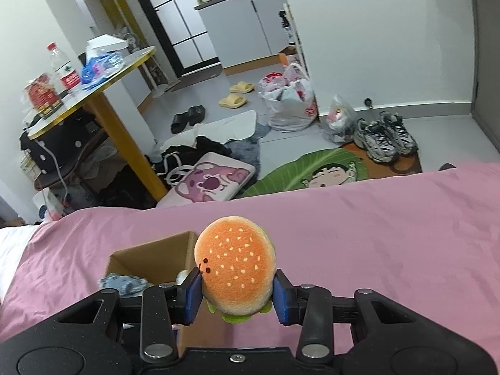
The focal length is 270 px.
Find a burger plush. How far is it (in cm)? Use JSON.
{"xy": [235, 270], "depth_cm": 11.9}
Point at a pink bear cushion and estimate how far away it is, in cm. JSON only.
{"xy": [210, 183], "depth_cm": 111.7}
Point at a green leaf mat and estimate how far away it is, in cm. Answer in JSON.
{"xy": [320, 172], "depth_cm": 108.3}
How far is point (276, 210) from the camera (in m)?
0.413
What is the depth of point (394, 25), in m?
0.825
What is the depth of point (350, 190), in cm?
38.4
